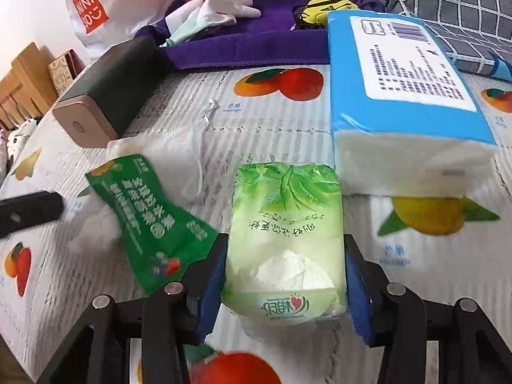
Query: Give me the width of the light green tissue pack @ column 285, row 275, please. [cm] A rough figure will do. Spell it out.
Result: Five centimetres.
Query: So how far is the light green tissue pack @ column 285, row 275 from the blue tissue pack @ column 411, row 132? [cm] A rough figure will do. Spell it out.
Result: Eight centimetres.
